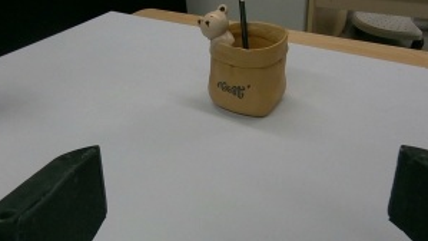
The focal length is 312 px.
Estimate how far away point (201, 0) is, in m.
1.744
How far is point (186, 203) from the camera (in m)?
0.250
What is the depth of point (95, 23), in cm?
62.2
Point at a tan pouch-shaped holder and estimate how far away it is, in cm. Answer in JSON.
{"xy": [248, 69], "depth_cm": 29.4}
